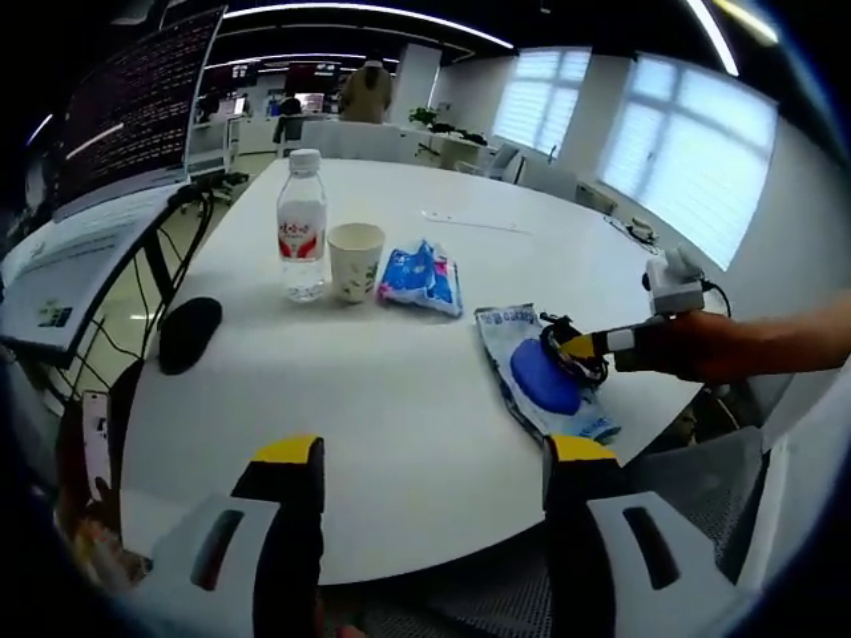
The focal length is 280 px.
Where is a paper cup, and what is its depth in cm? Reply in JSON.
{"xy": [350, 278], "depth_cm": 30.6}
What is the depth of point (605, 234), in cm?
101.7
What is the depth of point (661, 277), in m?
0.219
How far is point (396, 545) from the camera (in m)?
0.150
